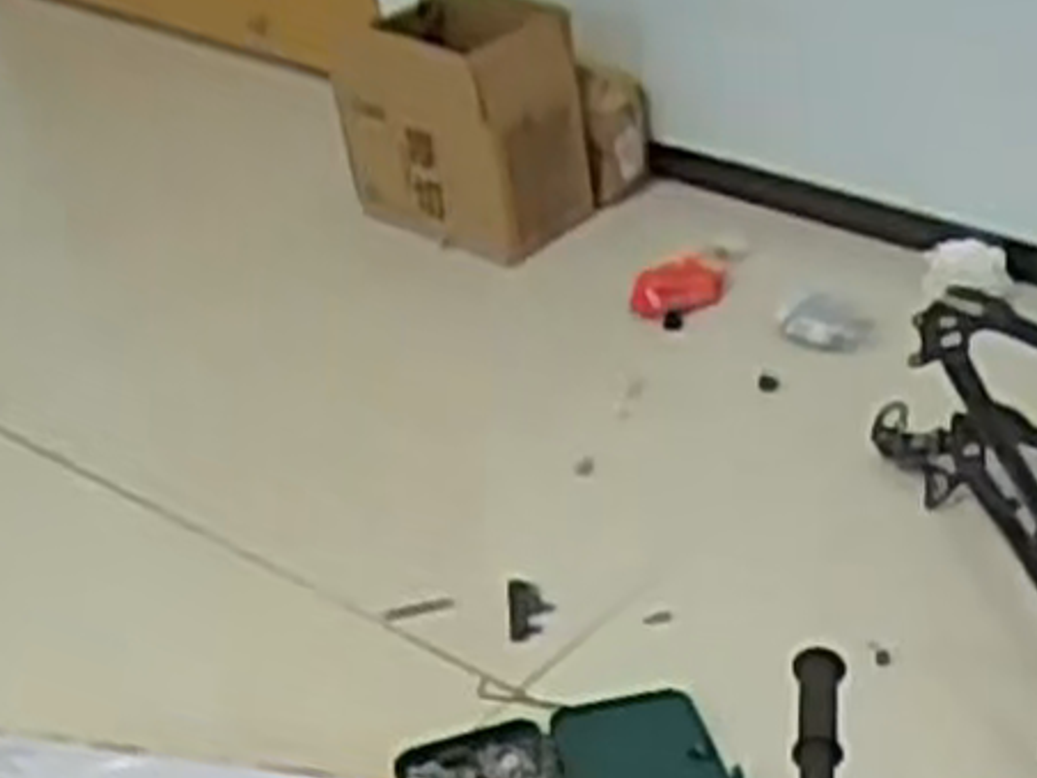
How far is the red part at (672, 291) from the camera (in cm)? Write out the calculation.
Opposite edges: (630, 309), (730, 271)
True size: about 11.5 cm
Size in the image = sqrt((730 - 630)^2 + (309 - 271)^2) = 107 px
Focal length: about 1800 px
Depth = focal length * true size / size in the image = 1800 * 11.5 / 107 = 193.5 cm
